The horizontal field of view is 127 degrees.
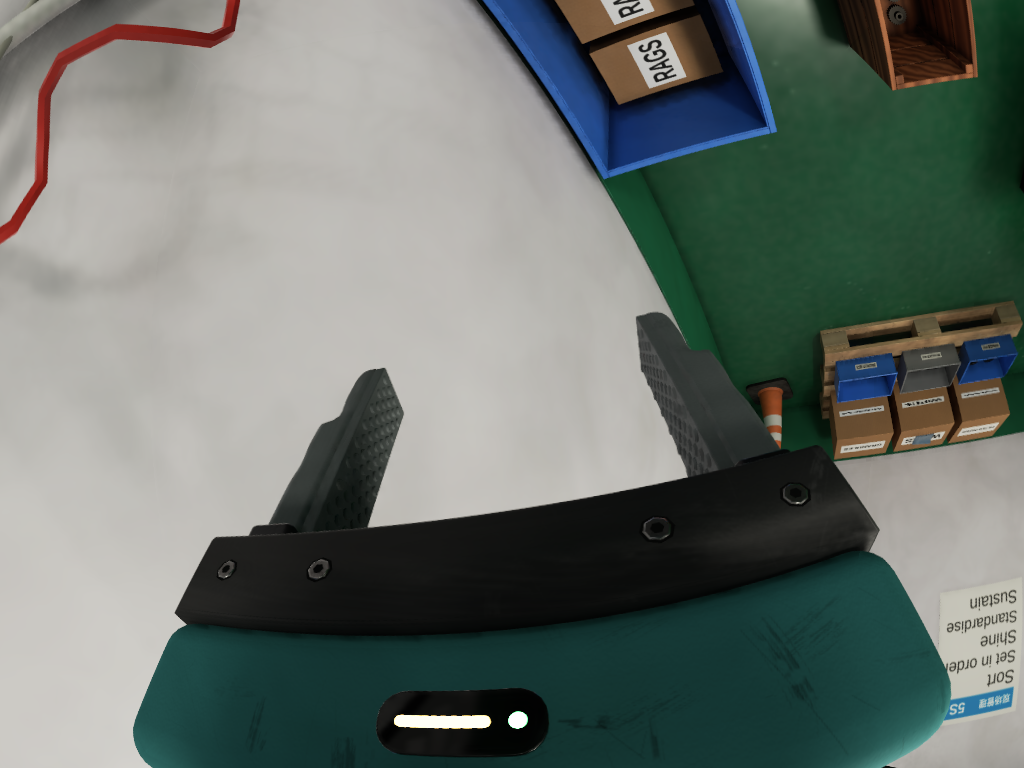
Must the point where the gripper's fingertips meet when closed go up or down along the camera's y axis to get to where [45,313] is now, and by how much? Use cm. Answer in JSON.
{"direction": "up", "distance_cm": 3.9}

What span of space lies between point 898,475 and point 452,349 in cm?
293.1

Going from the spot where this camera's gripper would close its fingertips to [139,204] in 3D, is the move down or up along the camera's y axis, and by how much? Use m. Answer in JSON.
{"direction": "up", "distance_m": 0.125}

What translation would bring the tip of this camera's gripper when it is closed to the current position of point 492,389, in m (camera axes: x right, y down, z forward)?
(-0.025, 0.013, 0.426)

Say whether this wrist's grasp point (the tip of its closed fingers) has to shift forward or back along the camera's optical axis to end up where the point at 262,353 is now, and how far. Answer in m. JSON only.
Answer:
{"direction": "forward", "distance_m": 0.175}

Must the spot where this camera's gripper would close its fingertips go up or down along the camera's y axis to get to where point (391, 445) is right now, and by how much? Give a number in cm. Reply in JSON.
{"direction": "down", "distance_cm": 2.6}

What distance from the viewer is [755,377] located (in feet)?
8.087

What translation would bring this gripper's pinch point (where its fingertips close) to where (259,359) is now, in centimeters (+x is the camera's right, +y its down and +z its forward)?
(-19.9, -1.4, 17.2)

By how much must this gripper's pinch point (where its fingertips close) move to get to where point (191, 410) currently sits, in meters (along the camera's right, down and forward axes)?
(-0.228, 0.025, 0.119)

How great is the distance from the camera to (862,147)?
108.6 centimetres

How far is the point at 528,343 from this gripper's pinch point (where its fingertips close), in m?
0.518

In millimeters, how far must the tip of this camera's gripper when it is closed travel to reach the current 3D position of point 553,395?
561

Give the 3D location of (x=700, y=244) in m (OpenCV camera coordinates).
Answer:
(0.758, -0.561, 1.691)

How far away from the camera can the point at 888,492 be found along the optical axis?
2.071 metres

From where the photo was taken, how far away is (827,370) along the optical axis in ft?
6.637

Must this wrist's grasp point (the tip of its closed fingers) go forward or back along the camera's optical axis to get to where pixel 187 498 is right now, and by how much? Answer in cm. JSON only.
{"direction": "forward", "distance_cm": 10.7}

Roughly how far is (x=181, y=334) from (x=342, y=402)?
0.511 ft

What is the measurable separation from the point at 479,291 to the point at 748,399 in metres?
2.646

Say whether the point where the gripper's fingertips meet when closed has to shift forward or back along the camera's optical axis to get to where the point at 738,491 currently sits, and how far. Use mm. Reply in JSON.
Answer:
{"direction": "back", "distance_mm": 94}

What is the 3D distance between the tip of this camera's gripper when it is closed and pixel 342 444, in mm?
62
